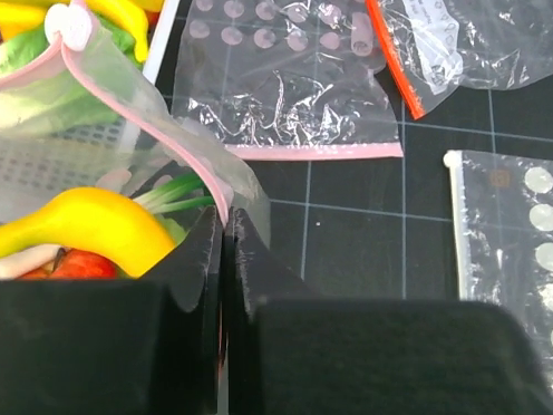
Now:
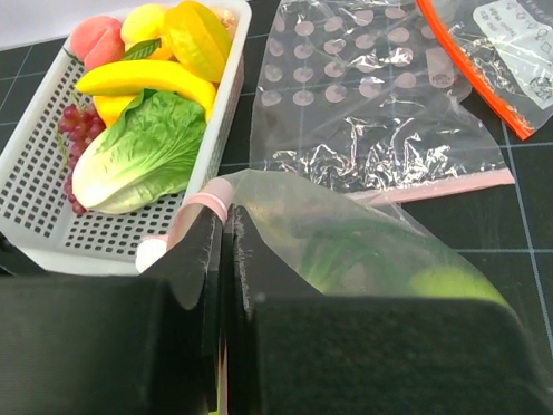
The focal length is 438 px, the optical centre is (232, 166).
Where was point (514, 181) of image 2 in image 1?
[402, 155]
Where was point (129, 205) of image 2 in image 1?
[35, 132]
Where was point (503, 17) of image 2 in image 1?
[424, 2]
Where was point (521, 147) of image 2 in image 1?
[412, 126]
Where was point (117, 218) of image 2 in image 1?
[16, 143]
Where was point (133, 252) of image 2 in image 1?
[38, 184]
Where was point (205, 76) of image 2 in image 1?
[139, 2]
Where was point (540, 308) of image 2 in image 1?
[401, 261]
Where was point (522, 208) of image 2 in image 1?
[404, 179]
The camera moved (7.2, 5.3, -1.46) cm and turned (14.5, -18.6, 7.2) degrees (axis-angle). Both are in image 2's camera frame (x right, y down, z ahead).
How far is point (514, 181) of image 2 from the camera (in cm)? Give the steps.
Same point in image 1: (402, 155)
Lens distortion: small
Without the rotation = (402, 155) rotated by (-14.5, 18.6, -7.2) degrees = (608, 241)
Shift in x = 608 - 514 = 94 px
Pixels from centre = 608 - 232 = 376 px
Depth = (focal length * move right - pixels from centre * move ahead) / shift = (438 * 7.2 - 376 * (-1.46)) / 94 = (3153.6 - (-548.96)) / 94 = 3702.56 / 94 = 39.4 cm
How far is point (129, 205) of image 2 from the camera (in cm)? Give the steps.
Same point in image 1: (35, 132)
Lens distortion: small
Without the rotation = (35, 132) rotated by (-14.5, 18.6, -7.2) degrees = (192, 257)
Shift in x = 192 - 129 = 63 px
Pixels from centre = 192 - 232 = -40 px
Depth = (focal length * move right - pixels from centre * move ahead) / shift = (438 * 7.2 - (-40) * (-1.46)) / 63 = (3153.6 - 58.4) / 63 = 3095.2 / 63 = 49.1 cm
